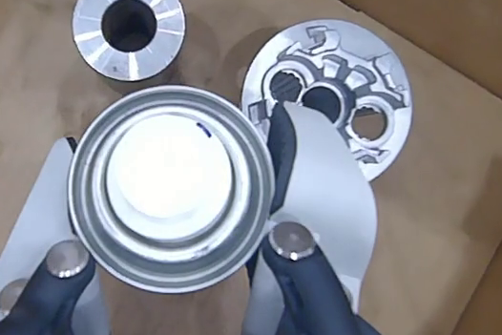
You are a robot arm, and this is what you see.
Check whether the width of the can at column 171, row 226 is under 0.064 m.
Yep.
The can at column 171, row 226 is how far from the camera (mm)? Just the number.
91
